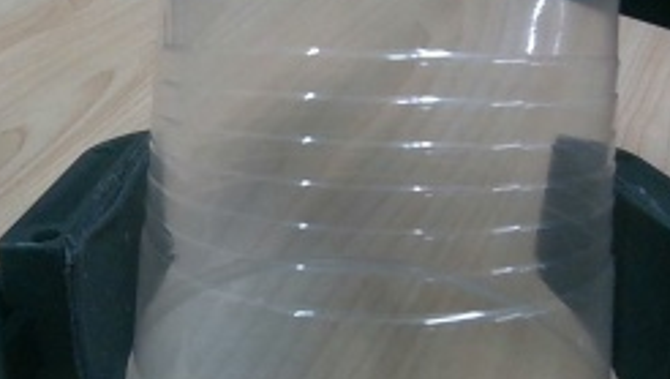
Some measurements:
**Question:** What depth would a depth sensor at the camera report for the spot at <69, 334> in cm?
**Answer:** 7.1 cm

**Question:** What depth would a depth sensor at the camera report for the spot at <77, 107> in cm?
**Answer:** 23.9 cm

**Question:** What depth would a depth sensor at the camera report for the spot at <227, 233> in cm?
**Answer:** 7.7 cm

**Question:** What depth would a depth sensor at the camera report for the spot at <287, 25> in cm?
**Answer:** 7.2 cm

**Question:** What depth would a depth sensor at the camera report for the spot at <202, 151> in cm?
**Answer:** 7.7 cm

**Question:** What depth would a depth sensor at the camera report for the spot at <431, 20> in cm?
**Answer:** 7.1 cm

